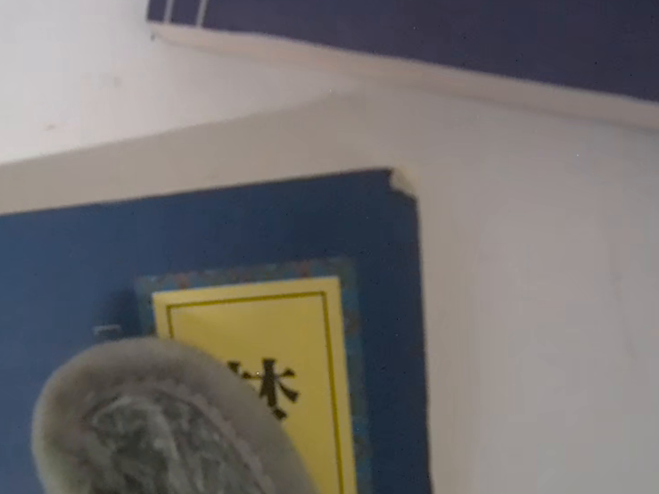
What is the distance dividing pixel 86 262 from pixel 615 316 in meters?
0.090

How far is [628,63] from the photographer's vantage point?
4.15 inches

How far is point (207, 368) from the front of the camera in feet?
0.309

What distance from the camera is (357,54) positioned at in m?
0.103

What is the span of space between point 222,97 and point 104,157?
23 mm

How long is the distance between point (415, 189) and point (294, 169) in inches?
0.81

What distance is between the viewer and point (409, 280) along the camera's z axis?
103 millimetres

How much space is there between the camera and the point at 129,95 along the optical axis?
0.104 meters

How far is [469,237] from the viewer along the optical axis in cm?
10.8

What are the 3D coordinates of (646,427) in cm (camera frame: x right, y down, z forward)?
(5.2, 2.9, 11.0)

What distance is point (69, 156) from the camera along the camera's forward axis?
0.340 ft

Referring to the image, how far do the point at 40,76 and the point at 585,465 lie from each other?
11.5cm

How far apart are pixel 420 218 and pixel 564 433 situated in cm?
4.2

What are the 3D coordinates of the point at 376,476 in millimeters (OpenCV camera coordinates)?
(7, 37, 102)

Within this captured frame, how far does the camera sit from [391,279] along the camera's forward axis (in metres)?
0.102

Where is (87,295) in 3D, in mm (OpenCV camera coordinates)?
(-42, 8, 98)

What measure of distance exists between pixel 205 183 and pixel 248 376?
0.032m

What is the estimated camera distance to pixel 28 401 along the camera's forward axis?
0.096 metres
